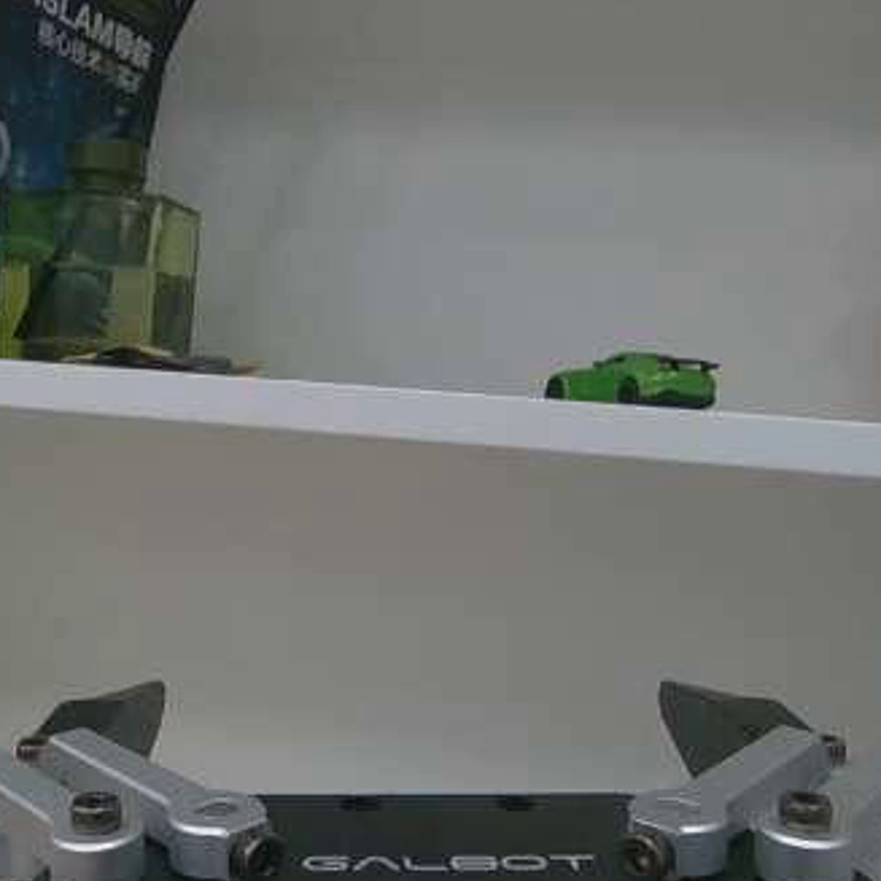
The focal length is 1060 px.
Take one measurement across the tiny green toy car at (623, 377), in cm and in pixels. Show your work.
True size: about 6.9 cm
Edges: (560, 374), (716, 383)
Size in the image = sqrt((716 - 560)^2 + (383 - 374)^2) = 156 px
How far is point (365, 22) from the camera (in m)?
0.617
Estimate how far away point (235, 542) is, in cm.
63.8
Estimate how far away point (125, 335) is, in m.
0.516
